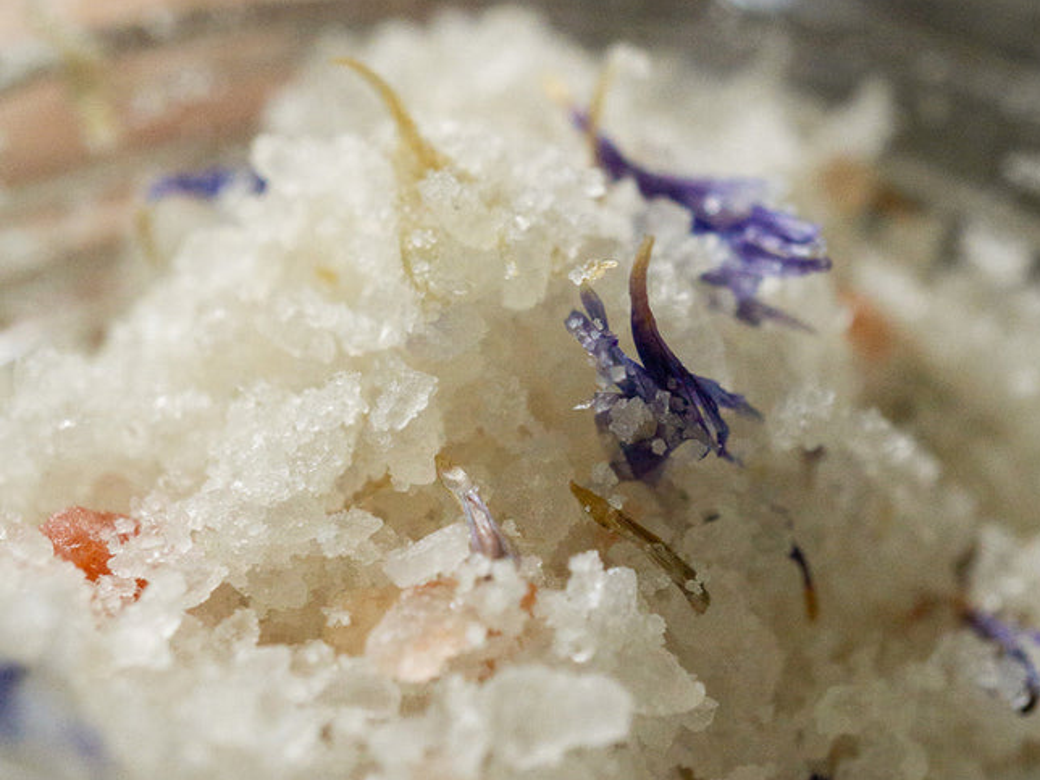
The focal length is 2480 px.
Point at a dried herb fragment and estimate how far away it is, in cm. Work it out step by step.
Position in the image: (727, 222)
Edges: (574, 118), (806, 275)
Span in pixels = √((806 - 574)² + (275 - 118)²) = 280 px
Physical span ≈ 1.3 cm
Distance = focal length × physical span / span in pixels = 2480 × 1.3 / 280 = 11.5 cm
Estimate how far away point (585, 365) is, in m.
0.107
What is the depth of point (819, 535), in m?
0.111
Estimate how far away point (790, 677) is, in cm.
10.8
